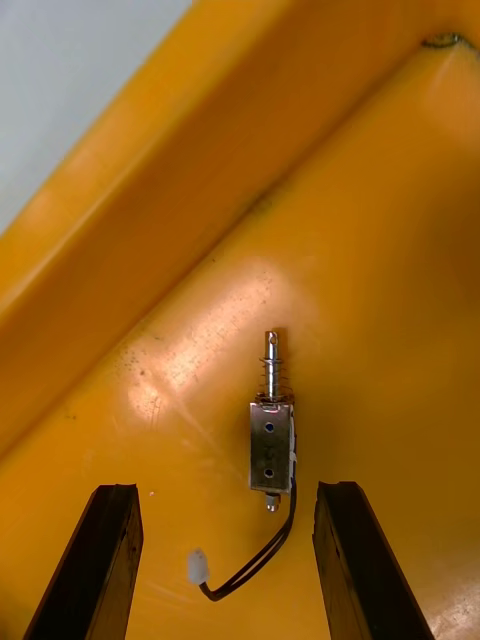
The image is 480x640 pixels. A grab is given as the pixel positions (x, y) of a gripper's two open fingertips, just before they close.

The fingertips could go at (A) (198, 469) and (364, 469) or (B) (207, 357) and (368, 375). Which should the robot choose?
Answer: A

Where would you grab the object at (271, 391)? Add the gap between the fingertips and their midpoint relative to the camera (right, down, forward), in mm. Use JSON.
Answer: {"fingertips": [[225, 402], [329, 410]], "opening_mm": 37, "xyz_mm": [16, 34, 139]}

